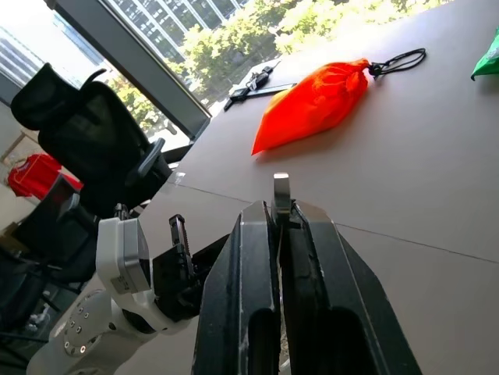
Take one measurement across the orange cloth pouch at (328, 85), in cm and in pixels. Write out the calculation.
True span ≈ 7.7 cm
Edge pixels: (318, 68), (346, 115)
Apparent span = √((346 − 318)² + (115 − 68)²) = 55 px
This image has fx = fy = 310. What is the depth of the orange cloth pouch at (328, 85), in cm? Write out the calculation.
Distance = focal length × true span ÷ apparent span = 310 × 7.7 ÷ 55 = 43.4 cm
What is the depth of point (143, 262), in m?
0.212
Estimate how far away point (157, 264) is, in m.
0.252
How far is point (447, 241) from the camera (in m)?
0.255
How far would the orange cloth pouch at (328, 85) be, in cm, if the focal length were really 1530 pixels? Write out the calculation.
Distance = focal length × true span ÷ apparent span = 1530 × 7.7 ÷ 55 = 214.2 cm
